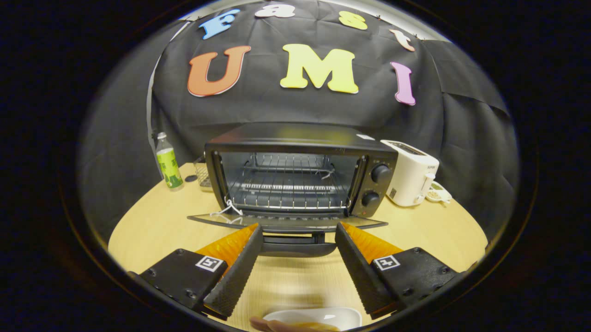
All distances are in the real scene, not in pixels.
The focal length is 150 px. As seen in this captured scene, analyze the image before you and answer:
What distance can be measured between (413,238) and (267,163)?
0.469 meters

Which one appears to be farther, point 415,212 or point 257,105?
point 257,105

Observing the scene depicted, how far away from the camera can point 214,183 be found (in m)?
0.237

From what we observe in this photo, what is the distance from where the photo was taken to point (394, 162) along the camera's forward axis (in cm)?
22.8

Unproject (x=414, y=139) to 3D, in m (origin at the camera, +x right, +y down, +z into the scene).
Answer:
(0.658, -0.216, 0.655)

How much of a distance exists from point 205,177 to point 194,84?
0.514 meters

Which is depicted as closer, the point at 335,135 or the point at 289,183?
the point at 335,135

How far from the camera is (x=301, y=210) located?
0.298m

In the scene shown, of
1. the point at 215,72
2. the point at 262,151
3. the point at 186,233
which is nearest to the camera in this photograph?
the point at 262,151

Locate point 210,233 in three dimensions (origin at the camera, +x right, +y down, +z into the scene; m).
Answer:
(-0.184, 0.145, 0.250)

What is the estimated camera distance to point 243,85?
490 millimetres

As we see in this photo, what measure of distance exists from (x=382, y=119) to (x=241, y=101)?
63.3 cm

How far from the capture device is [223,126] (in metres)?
0.540

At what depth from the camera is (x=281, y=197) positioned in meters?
0.328

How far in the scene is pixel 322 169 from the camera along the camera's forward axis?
445mm

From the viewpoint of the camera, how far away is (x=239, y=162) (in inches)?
13.31

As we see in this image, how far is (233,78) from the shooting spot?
0.468 meters

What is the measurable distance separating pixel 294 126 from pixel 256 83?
1.147 feet

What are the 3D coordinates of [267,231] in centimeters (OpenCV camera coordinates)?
(-3.5, 7.4, 15.2)

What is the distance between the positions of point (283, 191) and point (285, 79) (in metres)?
0.508

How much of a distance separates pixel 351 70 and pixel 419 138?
58.1 centimetres

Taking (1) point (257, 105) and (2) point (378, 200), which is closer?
(2) point (378, 200)

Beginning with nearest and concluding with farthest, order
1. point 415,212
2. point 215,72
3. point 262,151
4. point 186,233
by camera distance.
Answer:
1. point 262,151
2. point 186,233
3. point 415,212
4. point 215,72
